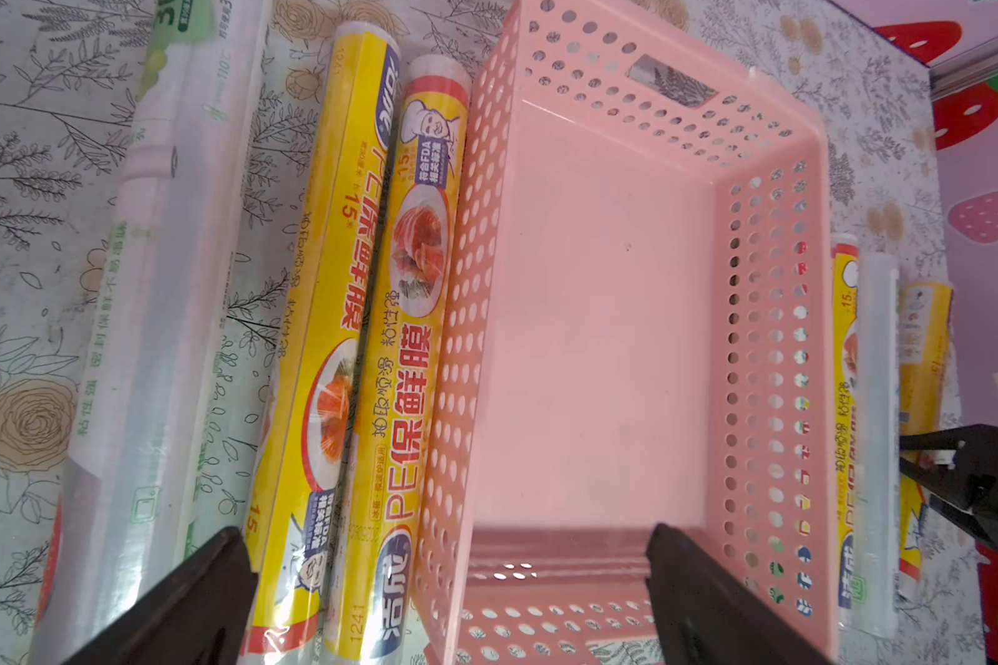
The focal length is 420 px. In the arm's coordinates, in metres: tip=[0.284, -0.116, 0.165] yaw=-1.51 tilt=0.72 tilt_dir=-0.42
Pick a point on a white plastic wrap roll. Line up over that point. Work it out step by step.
White plastic wrap roll: at (176, 241)
Going straight down, the gripper lands at: (363, 451)
Offset right in the picture ≈ -0.083 m
Offset up in the picture ≈ 0.088 m
Picture right, in the arm's axes = (cos(yaw), sin(yaw)) = (cos(-1.51), sin(-1.51)) = (0.061, -0.998)
Picture up, in the arm's axes = (-sin(yaw), cos(yaw)) = (0.998, 0.061)
Move = offset right × picture right + offset up × picture up = -0.083 × (0.061, -0.998) + 0.088 × (0.998, 0.061) = (0.083, 0.088) m
Target = tip + move = (0.284, -0.116) + (0.083, 0.088) = (0.367, -0.028) m
Distance to move = √(0.083² + 0.088²) = 0.121 m
Lined up to begin with (within 0.02 m)? 0.121 ≥ 0.02, so no
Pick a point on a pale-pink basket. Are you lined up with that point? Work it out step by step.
Pale-pink basket: at (470, 304)
Going straight down, the gripper lands at: (363, 451)
Offset right in the picture ≈ 0.045 m
Offset up in the picture ≈ 0.067 m
Picture right, in the arm's axes = (cos(yaw), sin(yaw)) = (cos(-1.51), sin(-1.51)) = (0.061, -0.998)
Picture up, in the arm's axes = (-sin(yaw), cos(yaw)) = (0.998, 0.061)
Move = offset right × picture right + offset up × picture up = 0.045 × (0.061, -0.998) + 0.067 × (0.998, 0.061) = (0.070, -0.041) m
Target = tip + move = (0.284, -0.116) + (0.070, -0.041) = (0.354, -0.157) m
Distance to move = √(0.070² + (-0.041)²) = 0.081 m
Lined up (within 0.02 m)? 0.081 ≥ 0.02, so no
